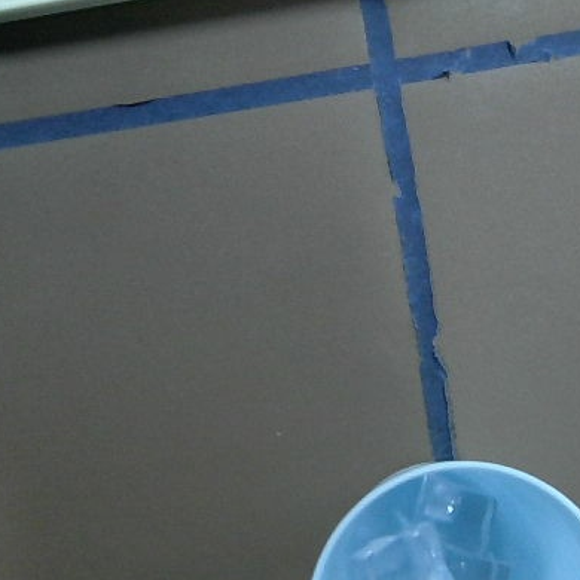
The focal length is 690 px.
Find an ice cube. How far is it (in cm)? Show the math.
Position in the image: (461, 512)
Opposite edges: (418, 498), (489, 529)
Apparent size = √((489 − 418)² + (529 − 498)²) = 77 px
True size ≈ 2.6 cm
Distance from the camera = focal length × true size ÷ apparent size = 690 × 2.6 ÷ 77 = 23.3 cm
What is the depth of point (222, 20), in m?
0.260
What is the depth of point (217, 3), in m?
0.260
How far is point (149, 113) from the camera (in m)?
0.258
